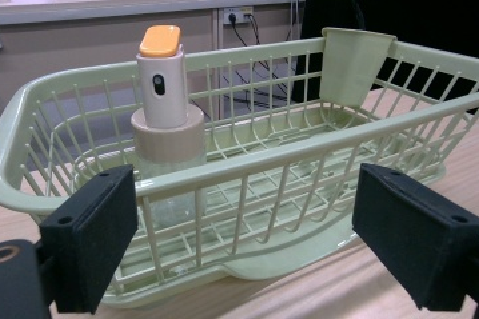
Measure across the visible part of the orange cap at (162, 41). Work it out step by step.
Actual size ~ 2.6 cm
Edge pixels: (142, 41), (179, 41)
Apparent size = 179 - 142 = 37 px
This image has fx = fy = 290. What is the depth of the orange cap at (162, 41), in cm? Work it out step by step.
Distance = focal length * actual size / apparent size = 290 * 2.6 / 37 = 20.4 cm
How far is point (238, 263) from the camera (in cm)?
25.8
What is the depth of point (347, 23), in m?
1.348
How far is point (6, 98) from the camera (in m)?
1.293
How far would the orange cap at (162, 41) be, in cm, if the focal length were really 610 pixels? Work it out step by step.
Distance = focal length * actual size / apparent size = 610 * 2.6 / 37 = 42.9 cm
